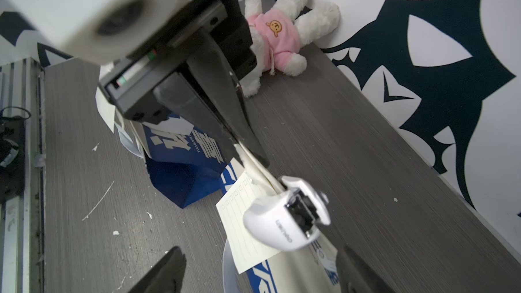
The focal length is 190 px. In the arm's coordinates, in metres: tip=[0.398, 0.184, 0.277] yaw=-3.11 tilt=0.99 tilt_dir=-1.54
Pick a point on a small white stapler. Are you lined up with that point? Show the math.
Small white stapler: pixel (288, 216)
Going straight down, the gripper lands at: (267, 259)
Error right in the image ≈ 0.008 m
Error up in the image ≈ 0.015 m
Image right, in the arm's axes = (cos(yaw), sin(yaw)) = (cos(-3.11), sin(-3.11)) = (-1.000, -0.032)
Image up, in the arm's axes = (-sin(yaw), cos(yaw)) = (0.032, -1.000)
Move = error right · image right + error up · image up = 0.008 · (-1.000, -0.032) + 0.015 · (0.032, -1.000) = (-0.008, -0.015) m
New position = tip + move = (0.398, 0.184) + (-0.008, -0.015) = (0.390, 0.169) m
Distance to move = √((-0.008)² + (-0.015)²) = 0.017 m
Lined up (within 0.02 m)? 0.017 < 0.02, so yes
